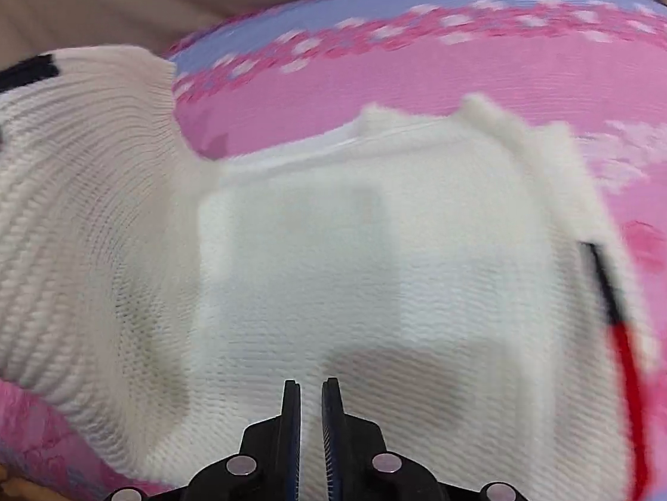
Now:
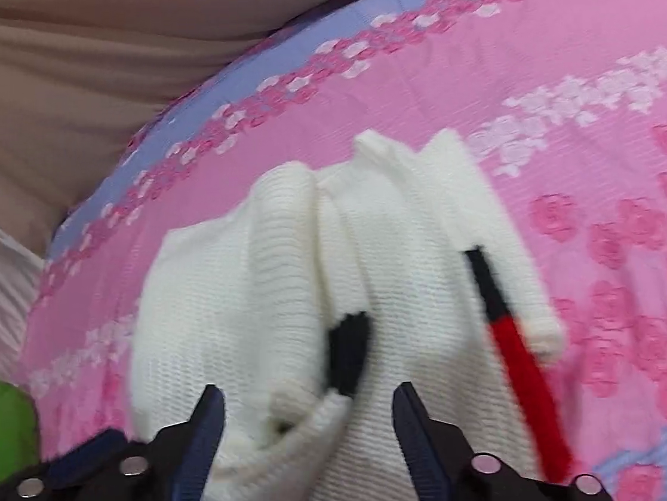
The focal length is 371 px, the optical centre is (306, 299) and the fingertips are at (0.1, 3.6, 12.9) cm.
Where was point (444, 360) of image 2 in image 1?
[553, 353]
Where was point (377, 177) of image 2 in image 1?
[487, 143]
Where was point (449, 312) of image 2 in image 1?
[560, 301]
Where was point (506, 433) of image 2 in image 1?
[604, 445]
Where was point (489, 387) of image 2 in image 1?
[598, 392]
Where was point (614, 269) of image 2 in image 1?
out of view
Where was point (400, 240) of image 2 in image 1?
[513, 211]
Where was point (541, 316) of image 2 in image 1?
[646, 335]
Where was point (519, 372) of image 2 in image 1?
[632, 385]
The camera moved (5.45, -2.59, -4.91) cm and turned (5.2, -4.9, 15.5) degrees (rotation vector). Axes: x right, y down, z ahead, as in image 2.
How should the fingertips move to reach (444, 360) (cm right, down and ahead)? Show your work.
Same point in image 1: (553, 353)
Lens distortion: too large to triangulate
Depth by eye ~ 17.4 cm
Right of the camera ~ 6.8 cm
Down from the camera ~ 3.0 cm
From the fingertips = (right, down, depth) - fingertips = (6.8, 3.0, 17.4) - (0.1, 3.6, 12.9) = (6.7, -0.6, 4.5) cm
Between the fingers? no
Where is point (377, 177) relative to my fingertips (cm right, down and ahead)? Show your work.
Same point in image 1: (487, 143)
Lens distortion: too large to triangulate
Depth by eye ~ 24.7 cm
Right of the camera ~ 5.0 cm
Down from the camera ~ -8.5 cm
From the fingertips = (right, down, depth) - fingertips = (5.0, -8.5, 24.7) - (0.1, 3.6, 12.9) = (4.9, -12.1, 11.8) cm
Between the fingers? no
